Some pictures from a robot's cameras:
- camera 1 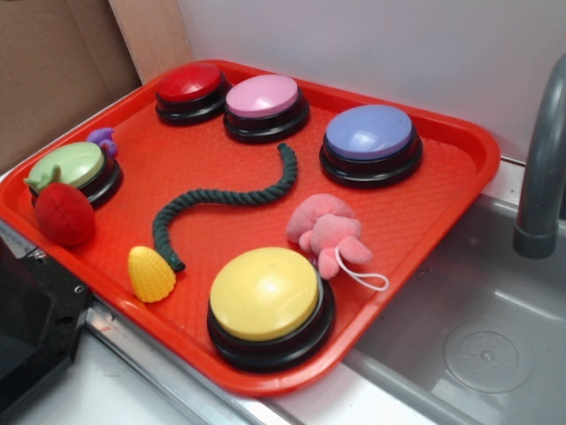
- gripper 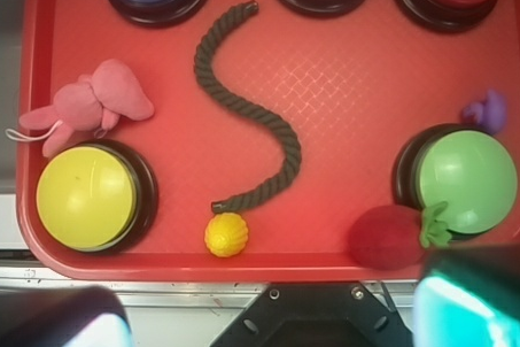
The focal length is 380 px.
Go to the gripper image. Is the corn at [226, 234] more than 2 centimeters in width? Yep
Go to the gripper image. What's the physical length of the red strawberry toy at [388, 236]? Maybe 6.9 centimeters.
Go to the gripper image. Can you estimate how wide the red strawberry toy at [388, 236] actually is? I'd say 4.3 centimeters.
